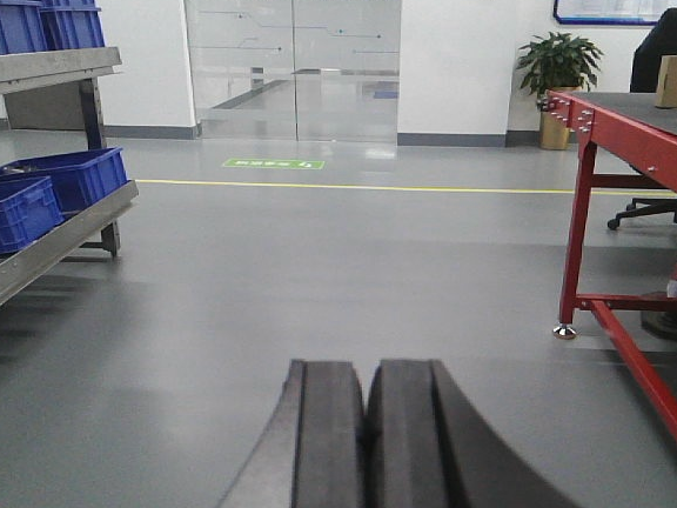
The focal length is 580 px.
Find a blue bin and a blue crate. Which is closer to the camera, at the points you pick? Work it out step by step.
Blue bin: at (72, 28), depth: about 201.1 cm
Blue crate: at (25, 212), depth: about 178.6 cm
Compare the depths: 178.6 < 201.1
Answer: blue crate
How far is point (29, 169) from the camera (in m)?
2.238
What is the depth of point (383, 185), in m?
3.824
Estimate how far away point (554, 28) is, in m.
4.986
